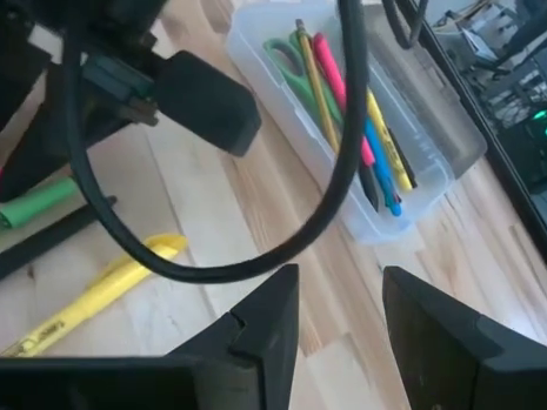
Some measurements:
After swapping the yellow highlighter located at (124, 274) with the yellow pencil located at (312, 71), is the yellow highlighter located at (124, 274) on the left or right side of the yellow pencil located at (312, 71), as seen by the camera? right
Would a depth camera at this viewpoint give the green pen located at (17, 212) a lesser depth reading than the yellow pencil located at (312, 71)? yes
If every pixel's x is replaced by the image width minus x, which side of the green pen located at (17, 212) does the yellow pencil located at (312, 71) land on, left or right? left
Suppose a coordinate system puts the yellow highlighter located at (124, 274) at a lower x than the green pen located at (17, 212). Toward which image side, left or right, does x increase? left
If fog creeps into the image from the top edge, which of the yellow pencil located at (312, 71) or the yellow highlighter located at (124, 274) is swallowed first? the yellow pencil
Suppose one were moved onto the camera's line of sight to the other, both keeping their distances. Which of the green pen located at (17, 212) or the yellow pencil located at (312, 71) would be blocked? the yellow pencil
